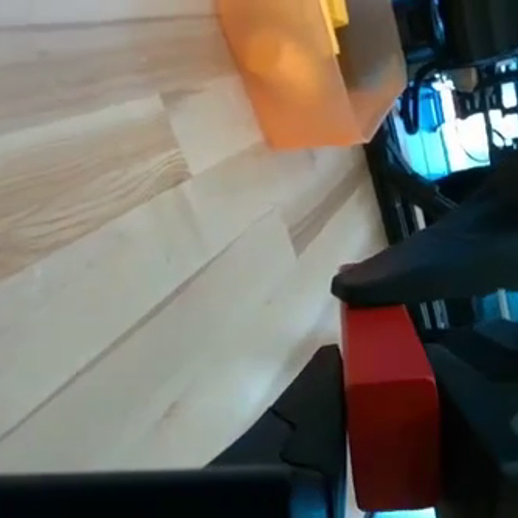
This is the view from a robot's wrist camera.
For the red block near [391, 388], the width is 1.4 cm.
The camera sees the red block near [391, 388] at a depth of 7.8 cm.
